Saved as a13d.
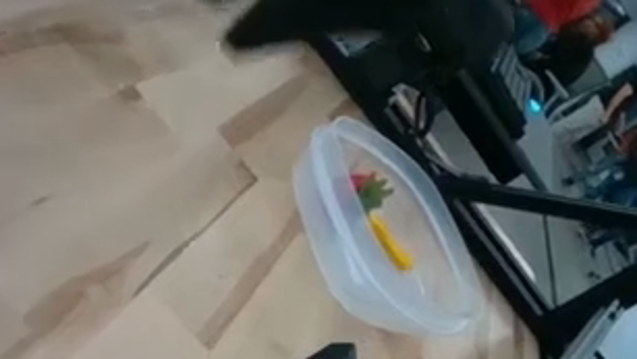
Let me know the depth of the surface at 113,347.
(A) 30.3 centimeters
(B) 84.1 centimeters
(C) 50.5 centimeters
(A)

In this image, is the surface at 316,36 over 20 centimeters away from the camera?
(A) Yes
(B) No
(A)

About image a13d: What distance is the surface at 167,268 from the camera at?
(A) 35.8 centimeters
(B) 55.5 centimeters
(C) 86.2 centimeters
(A)

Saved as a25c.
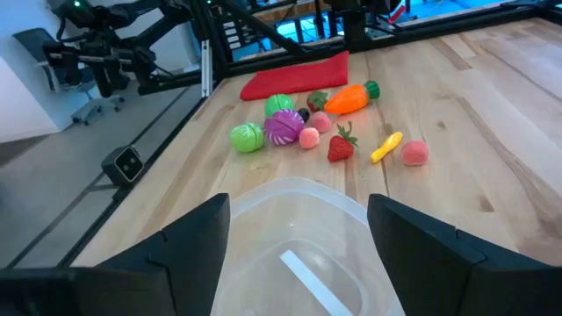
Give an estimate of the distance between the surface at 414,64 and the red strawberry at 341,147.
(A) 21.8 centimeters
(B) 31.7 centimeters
(B)

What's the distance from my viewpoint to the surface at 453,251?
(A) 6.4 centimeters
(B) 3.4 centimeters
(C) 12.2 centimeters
(A)

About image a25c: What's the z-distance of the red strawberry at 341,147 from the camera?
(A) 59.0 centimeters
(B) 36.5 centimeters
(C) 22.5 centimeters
(B)

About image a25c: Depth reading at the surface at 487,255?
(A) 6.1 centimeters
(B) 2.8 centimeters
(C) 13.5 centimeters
(A)

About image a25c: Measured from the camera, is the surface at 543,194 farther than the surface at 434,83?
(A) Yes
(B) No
(B)

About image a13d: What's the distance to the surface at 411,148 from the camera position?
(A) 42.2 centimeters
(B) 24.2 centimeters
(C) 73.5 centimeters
(C)

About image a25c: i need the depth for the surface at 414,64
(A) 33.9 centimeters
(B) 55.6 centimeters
(B)

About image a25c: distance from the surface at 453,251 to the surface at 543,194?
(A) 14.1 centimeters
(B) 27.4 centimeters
(B)

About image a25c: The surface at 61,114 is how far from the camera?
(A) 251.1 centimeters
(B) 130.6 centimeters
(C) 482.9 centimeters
(A)

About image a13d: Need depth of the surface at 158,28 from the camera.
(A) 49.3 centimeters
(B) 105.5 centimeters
(A)

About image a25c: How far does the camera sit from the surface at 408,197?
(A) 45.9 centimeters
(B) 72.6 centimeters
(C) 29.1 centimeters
(C)

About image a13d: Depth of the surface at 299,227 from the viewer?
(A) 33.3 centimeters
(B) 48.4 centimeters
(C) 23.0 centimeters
(B)

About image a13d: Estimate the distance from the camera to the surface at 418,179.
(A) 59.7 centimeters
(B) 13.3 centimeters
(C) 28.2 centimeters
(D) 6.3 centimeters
(A)

